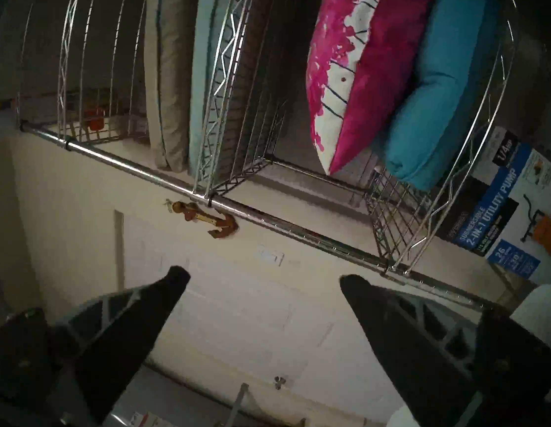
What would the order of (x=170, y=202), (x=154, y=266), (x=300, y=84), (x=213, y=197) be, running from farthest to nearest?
(x=154, y=266) → (x=170, y=202) → (x=300, y=84) → (x=213, y=197)

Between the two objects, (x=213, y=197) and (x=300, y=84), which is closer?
(x=213, y=197)

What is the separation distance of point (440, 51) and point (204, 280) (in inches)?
50.03

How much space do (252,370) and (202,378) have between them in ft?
1.419

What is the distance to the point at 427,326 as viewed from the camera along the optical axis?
0.071m

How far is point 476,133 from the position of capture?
0.281 meters

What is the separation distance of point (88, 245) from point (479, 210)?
186.1cm

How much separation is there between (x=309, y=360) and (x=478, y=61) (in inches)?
56.36

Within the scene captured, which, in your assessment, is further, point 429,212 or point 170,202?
point 170,202

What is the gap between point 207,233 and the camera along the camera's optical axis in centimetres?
108.6

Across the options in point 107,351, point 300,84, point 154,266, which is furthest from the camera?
point 154,266

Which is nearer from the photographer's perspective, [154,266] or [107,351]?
[107,351]

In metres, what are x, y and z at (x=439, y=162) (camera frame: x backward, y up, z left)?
(-0.293, 0.066, -0.209)

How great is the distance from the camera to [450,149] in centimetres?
28.6

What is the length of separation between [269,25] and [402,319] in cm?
54.5

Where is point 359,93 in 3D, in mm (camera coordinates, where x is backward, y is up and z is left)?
(-302, 155, -109)

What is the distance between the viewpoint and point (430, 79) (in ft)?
0.941

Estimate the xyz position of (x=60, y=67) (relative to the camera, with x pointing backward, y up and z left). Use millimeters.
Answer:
(-390, 312, 448)

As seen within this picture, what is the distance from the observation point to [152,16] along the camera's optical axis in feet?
1.170

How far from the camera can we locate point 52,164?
122.1 centimetres

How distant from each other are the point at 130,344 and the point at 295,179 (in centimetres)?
93.6

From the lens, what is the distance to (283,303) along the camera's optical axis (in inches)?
45.47

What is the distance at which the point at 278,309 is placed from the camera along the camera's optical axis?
1.179 meters
